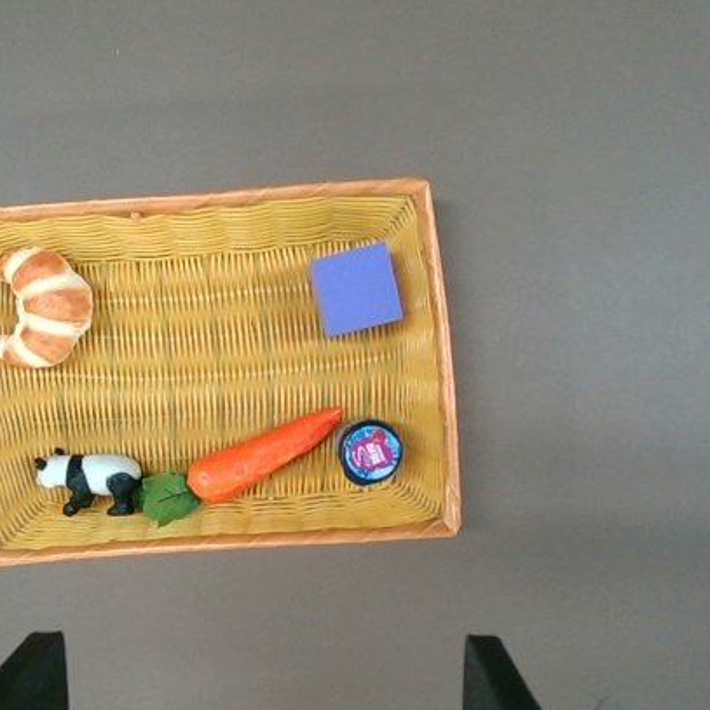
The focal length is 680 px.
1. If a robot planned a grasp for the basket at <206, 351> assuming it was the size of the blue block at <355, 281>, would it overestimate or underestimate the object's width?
Underestimate.
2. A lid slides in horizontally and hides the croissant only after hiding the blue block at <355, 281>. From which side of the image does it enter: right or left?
Right.
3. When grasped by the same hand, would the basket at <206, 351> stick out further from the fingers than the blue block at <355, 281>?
Yes.
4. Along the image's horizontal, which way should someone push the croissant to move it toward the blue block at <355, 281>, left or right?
Right.
